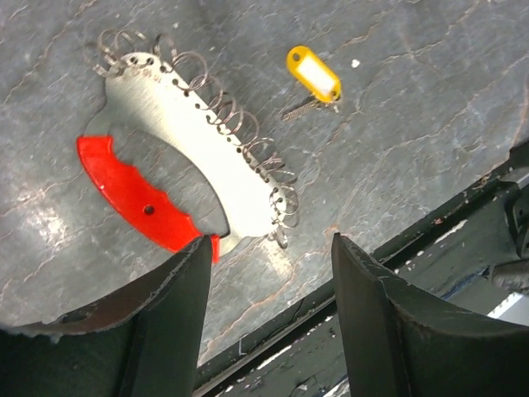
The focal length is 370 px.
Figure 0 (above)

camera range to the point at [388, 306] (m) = 0.08
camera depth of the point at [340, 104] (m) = 0.29
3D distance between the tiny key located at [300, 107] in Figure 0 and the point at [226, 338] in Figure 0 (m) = 0.18
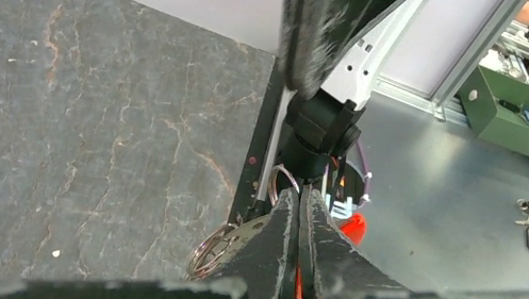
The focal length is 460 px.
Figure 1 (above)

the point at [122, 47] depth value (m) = 0.70
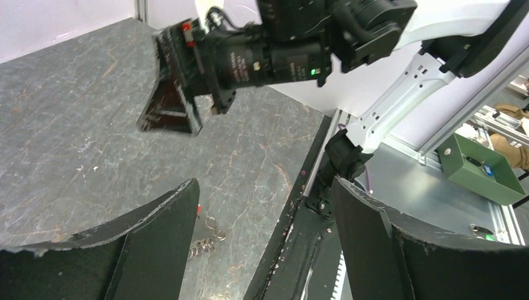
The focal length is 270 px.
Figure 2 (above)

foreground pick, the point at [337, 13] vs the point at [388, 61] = point at [337, 13]
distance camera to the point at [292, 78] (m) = 0.26
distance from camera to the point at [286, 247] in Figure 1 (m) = 0.10
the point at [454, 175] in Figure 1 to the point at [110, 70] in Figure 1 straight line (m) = 0.56
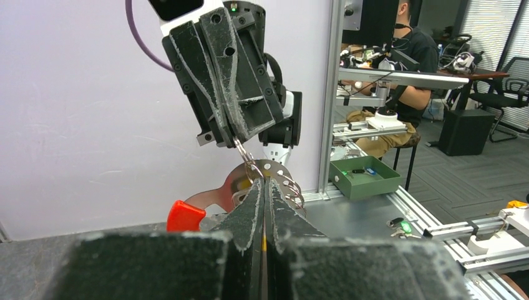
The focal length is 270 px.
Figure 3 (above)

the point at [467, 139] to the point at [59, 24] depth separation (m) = 2.23
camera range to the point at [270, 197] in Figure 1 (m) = 0.59
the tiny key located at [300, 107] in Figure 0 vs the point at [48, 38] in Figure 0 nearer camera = point at [48, 38] in Figure 0
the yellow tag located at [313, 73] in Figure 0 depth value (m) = 0.27
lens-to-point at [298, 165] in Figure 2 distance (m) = 0.66
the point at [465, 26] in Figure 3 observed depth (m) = 3.93
